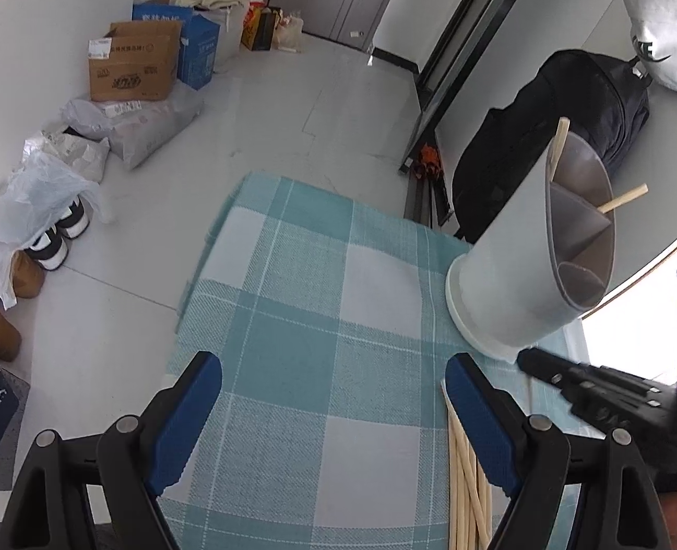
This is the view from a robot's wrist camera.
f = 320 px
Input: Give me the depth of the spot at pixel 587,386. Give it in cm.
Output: 12.4
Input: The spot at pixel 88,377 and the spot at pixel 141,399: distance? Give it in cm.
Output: 12.4
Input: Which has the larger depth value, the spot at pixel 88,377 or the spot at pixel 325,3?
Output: spot at pixel 325,3
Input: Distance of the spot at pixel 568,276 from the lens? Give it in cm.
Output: 19.7
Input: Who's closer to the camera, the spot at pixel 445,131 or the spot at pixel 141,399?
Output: spot at pixel 141,399
